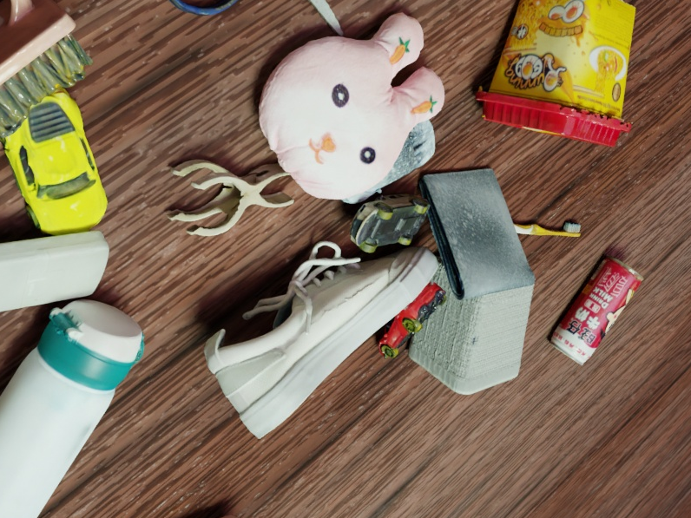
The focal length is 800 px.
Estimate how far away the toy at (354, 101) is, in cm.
60.2
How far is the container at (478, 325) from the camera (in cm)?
79.6
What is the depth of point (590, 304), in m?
0.962
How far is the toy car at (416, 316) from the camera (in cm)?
75.4
